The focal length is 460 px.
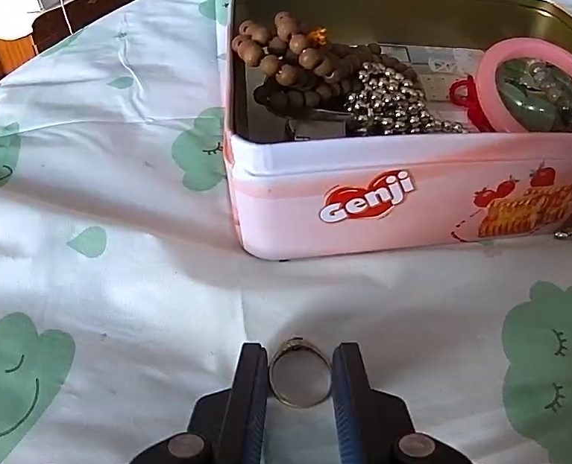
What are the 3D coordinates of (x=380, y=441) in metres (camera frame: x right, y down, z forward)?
(0.018, 0.040, 0.080)

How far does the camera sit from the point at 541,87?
192mm

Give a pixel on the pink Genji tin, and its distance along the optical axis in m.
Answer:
(441,203), 0.143 m

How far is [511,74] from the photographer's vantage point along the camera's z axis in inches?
7.96

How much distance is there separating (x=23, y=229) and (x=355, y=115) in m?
0.13

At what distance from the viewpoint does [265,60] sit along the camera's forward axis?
0.15m

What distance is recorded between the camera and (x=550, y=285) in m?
0.14

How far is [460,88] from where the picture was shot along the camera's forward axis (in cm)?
22.2

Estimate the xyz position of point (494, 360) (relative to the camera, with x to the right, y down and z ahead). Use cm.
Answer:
(6.4, 3.9, 12.7)

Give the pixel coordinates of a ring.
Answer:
(300, 382)

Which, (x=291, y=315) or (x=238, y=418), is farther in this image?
(x=291, y=315)

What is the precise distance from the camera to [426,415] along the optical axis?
116mm

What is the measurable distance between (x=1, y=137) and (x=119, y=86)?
68 millimetres

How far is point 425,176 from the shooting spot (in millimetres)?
134

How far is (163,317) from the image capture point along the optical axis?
13.2cm

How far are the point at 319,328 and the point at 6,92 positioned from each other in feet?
0.74

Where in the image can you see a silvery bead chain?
(396, 103)

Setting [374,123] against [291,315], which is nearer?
[291,315]

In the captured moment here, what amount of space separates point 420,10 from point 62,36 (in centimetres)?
102.5
